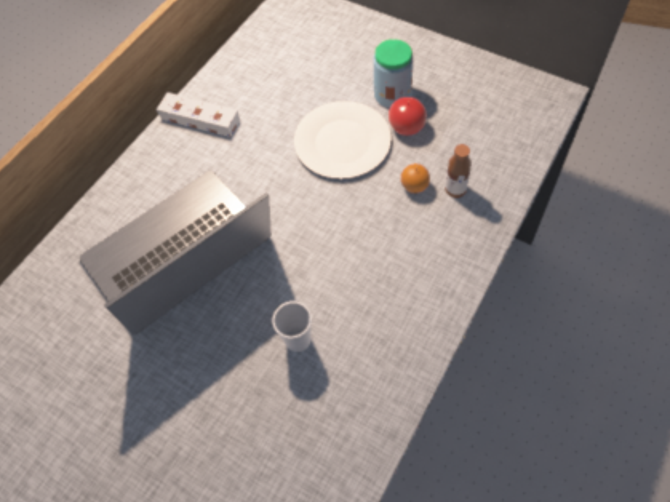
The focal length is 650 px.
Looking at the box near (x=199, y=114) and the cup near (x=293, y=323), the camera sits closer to the cup.
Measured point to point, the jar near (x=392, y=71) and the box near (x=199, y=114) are 0.44 meters apart.
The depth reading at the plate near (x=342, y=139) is 1.44 meters.
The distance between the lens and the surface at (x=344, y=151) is 1.42 meters.
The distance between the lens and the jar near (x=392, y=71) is 1.37 meters.
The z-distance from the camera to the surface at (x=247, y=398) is 1.18 meters.
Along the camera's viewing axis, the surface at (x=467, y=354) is 1.97 meters out.
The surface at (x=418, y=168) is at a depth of 1.32 meters.
